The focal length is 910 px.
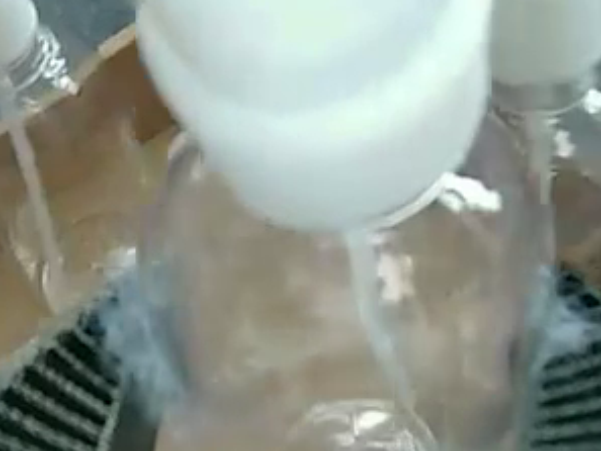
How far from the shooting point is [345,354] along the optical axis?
102 millimetres

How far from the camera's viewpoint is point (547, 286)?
0.368 feet

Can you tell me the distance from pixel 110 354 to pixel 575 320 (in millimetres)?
55

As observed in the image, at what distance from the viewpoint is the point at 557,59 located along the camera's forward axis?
5.36 inches

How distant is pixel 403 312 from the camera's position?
0.327 ft

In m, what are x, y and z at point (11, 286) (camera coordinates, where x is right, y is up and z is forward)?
(-0.081, -0.017, 0.253)

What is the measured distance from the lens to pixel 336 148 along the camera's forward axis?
7.6 centimetres

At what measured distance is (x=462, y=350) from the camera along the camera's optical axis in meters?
0.104

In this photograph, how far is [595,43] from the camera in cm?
13.7

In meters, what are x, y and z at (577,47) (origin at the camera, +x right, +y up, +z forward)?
(0.040, 0.026, 0.135)

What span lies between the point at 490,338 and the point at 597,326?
13 mm

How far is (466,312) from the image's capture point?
0.336 feet

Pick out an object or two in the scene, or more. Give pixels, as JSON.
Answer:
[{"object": "clear bottle", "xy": [345, 344]}]
